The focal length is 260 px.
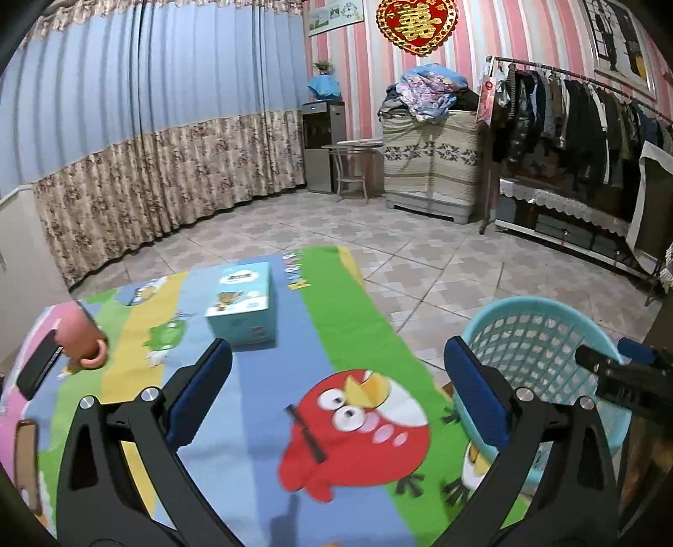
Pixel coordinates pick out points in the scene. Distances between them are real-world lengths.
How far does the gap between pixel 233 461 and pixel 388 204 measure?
2.213 meters

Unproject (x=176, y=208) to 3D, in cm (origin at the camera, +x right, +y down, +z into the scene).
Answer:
(-144.7, -53.5, 200.4)

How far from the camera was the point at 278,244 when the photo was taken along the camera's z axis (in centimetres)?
166.4

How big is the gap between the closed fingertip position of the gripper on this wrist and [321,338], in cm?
15.5

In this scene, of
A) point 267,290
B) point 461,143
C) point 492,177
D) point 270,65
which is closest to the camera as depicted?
point 267,290

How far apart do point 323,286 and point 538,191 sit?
72.05 inches

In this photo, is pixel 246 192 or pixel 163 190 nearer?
pixel 163 190

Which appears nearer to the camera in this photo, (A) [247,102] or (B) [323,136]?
(A) [247,102]

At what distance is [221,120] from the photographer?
201.4 centimetres

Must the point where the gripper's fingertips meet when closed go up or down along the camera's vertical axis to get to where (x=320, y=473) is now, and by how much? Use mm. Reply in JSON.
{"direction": "down", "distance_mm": 119}

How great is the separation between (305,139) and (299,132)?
5.96 inches

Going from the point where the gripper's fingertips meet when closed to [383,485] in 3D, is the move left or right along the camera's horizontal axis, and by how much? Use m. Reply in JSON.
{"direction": "right", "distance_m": 0.035}

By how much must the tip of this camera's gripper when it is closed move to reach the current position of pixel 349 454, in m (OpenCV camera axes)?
(0.011, 0.110, 0.033)

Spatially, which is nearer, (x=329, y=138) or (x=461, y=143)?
(x=461, y=143)

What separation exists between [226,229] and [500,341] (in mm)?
2103

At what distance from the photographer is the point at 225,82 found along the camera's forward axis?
1.856m

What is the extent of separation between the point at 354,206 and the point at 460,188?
0.954 meters

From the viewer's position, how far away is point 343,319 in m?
0.304

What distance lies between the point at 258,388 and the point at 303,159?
2940 mm

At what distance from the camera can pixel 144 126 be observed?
147.5 centimetres

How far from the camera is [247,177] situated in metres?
2.469

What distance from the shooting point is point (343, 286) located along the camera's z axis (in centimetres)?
36.7

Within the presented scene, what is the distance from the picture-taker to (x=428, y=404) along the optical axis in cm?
19.7

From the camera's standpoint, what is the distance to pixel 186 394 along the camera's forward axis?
0.066 meters

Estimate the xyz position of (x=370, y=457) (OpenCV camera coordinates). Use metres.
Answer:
(0.026, 0.146, 0.161)

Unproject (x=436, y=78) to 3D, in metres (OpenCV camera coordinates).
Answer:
(0.752, -1.420, 1.462)

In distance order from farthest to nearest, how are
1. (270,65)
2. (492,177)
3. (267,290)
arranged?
1. (270,65)
2. (492,177)
3. (267,290)
